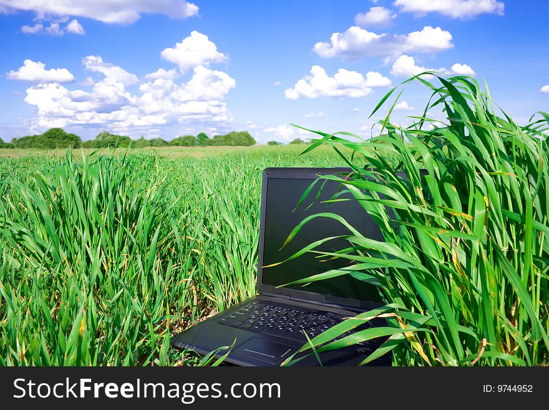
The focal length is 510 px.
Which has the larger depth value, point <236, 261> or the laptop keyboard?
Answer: point <236, 261>
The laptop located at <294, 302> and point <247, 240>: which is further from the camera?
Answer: point <247, 240>
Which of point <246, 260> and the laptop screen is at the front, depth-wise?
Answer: laptop screen
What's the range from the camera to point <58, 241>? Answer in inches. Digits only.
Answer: 38.2
